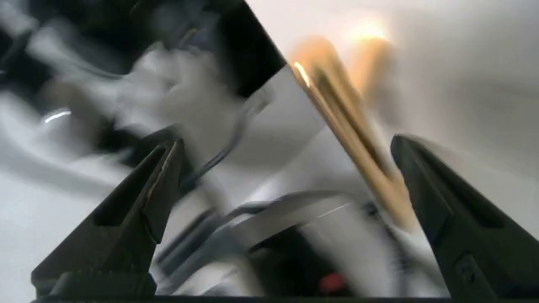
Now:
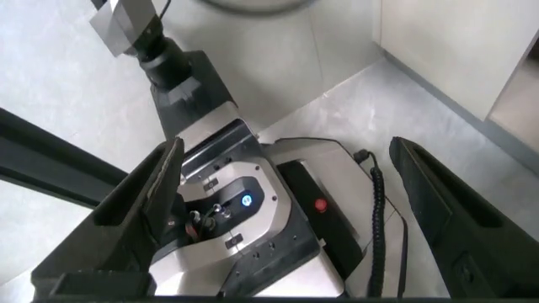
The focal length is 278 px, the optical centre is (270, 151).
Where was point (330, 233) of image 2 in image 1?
out of view
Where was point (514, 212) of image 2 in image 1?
out of view
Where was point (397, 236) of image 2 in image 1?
out of view
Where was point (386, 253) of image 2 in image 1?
out of view
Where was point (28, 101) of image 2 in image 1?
out of view
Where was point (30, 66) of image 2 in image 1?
out of view
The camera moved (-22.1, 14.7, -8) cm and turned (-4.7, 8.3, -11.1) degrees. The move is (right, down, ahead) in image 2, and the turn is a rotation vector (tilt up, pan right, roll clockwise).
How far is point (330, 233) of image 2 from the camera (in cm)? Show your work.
Match in image 1: out of view, so can't triangulate
Depth by eye ≈ 72.0 cm
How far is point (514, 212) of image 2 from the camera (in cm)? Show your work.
Match in image 1: out of view, so can't triangulate
Depth by eye ≈ 66.6 cm
